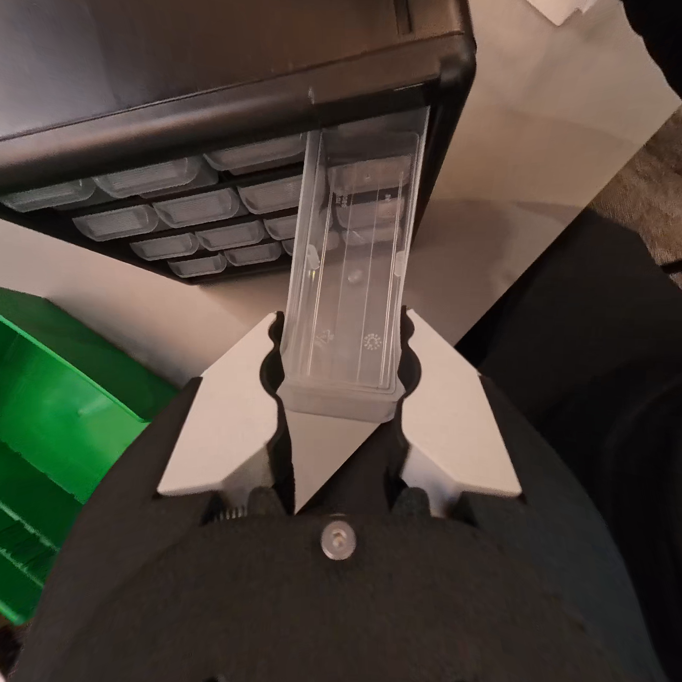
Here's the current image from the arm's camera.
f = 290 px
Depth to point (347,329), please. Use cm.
Roughly 16 centimeters.

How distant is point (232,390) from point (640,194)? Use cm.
Best guess: 138 centimeters.

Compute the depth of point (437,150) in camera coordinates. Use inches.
It's roughly 6 inches from the lens.

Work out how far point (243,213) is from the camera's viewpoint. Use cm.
Close to 22 centimeters.

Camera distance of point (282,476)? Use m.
Depth: 0.08 meters.

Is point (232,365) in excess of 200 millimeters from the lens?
No

